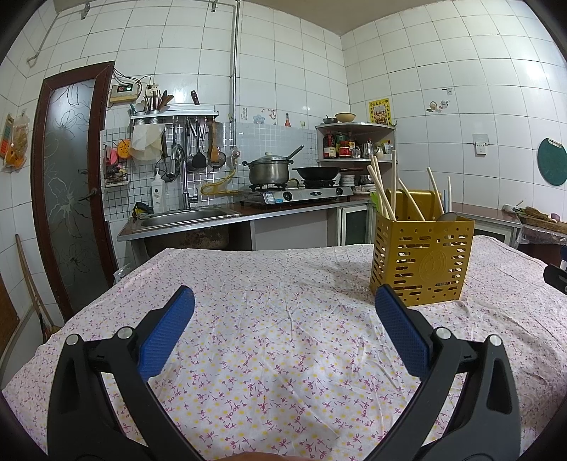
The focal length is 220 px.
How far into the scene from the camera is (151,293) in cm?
30.9

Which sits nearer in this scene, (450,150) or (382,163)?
(450,150)

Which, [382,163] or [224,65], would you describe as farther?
[382,163]

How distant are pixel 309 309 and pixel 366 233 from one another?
1.381m

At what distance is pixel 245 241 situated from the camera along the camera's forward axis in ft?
3.559

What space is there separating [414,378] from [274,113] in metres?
1.815

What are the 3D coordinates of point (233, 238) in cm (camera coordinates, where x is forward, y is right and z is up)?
(113.4, -26.4, -6.2)

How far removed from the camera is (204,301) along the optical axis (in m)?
0.307

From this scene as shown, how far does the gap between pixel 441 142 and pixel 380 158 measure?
0.580m

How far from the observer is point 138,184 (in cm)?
115.5

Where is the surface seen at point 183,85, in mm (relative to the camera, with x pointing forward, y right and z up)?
(1171, -688, 973)

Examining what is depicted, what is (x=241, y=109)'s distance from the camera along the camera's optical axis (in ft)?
4.747

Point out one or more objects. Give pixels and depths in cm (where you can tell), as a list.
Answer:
- door (71, 199)
- pot (269, 172): 124.1 cm
- sink (188, 216)
- holder (422, 262): 25.3 cm

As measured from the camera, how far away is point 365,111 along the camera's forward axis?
1.918 m

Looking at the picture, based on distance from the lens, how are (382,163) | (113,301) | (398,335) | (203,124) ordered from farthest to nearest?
(382,163) → (203,124) → (113,301) → (398,335)

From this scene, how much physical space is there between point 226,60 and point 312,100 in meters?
0.869

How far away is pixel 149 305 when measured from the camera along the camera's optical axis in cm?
27.7

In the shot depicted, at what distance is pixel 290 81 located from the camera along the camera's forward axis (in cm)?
162.3
